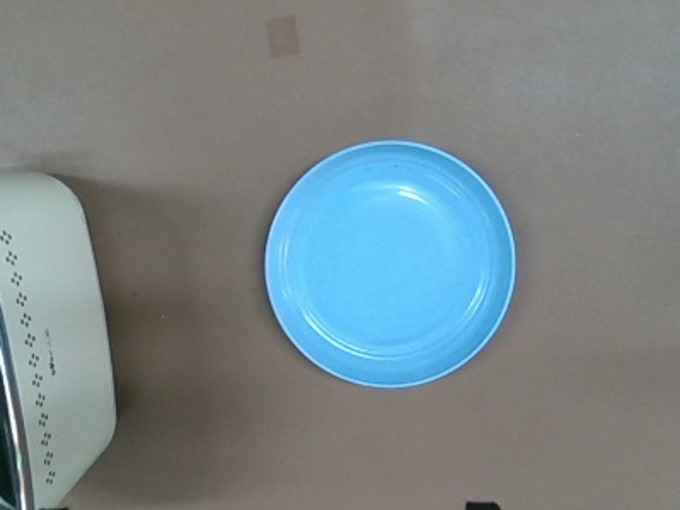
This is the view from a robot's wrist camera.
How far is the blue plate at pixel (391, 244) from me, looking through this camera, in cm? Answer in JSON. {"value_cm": 53.6}
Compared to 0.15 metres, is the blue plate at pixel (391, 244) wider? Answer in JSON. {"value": true}
